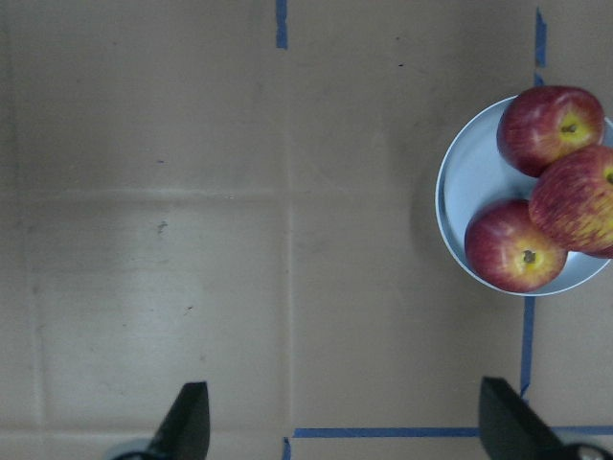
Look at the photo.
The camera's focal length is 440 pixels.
In its own frame, the gripper should go toward the plate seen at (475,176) by 14.3 cm right and 8.4 cm up.
Depth-wise, along the approach, the plate lies in front of the fingers by 26.1 cm.
